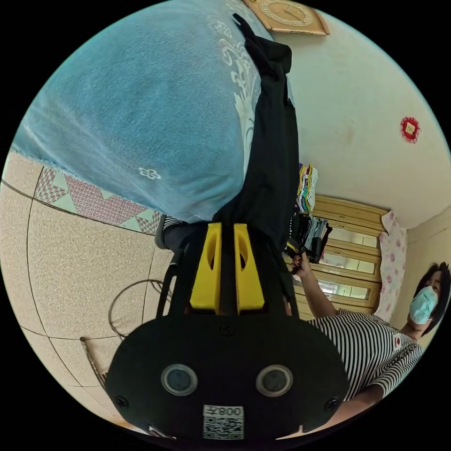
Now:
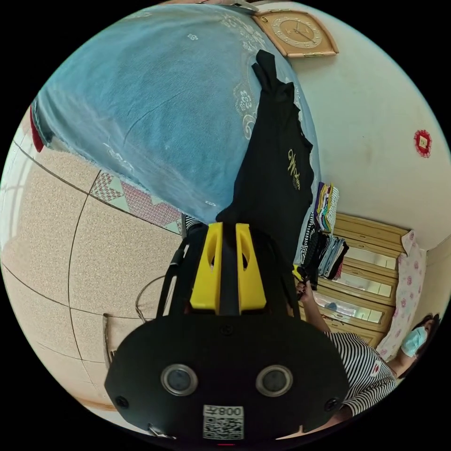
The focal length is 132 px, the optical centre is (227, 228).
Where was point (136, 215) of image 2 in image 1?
[84, 216]
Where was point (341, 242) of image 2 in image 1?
[324, 224]
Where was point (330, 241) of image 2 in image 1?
[312, 223]
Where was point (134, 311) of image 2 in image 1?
[109, 329]
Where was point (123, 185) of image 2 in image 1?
[68, 179]
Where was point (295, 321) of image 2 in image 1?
on the gripper
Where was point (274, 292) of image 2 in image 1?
on the gripper
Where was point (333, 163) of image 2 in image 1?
[312, 142]
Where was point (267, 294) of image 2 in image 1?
on the gripper
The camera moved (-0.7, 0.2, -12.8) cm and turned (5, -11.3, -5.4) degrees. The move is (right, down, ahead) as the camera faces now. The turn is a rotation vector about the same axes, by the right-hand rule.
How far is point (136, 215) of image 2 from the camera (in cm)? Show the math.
Same point in image 1: (84, 216)
Lens distortion: too large to triangulate
Depth by eye ≈ 50.8 cm
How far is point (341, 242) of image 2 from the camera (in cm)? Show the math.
Same point in image 1: (324, 224)
Lens distortion: too large to triangulate
Depth by eye ≈ 88.1 cm
